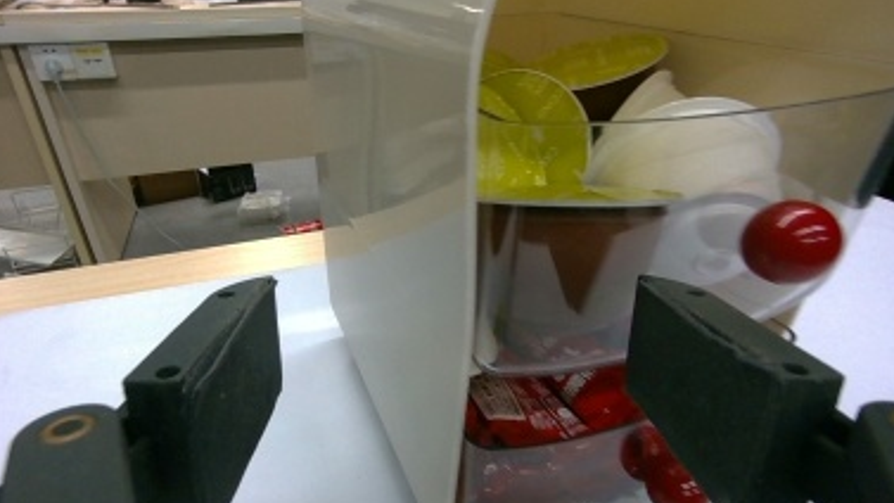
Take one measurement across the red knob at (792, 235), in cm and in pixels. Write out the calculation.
Physical size ≈ 1.6 cm
Edge pixels: (792, 200), (792, 281)
Apparent size = 281 - 200 = 81 px
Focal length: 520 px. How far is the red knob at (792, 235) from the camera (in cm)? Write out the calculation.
Distance from the camera = focal length × physical size / apparent size = 520 × 1.6 / 81 = 10.3 cm
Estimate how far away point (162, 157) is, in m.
1.421
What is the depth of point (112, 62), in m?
1.262
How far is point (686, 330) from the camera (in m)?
0.081
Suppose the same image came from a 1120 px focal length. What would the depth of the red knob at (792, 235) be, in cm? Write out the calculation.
Distance from the camera = focal length × physical size / apparent size = 1120 × 1.6 / 81 = 22.1 cm
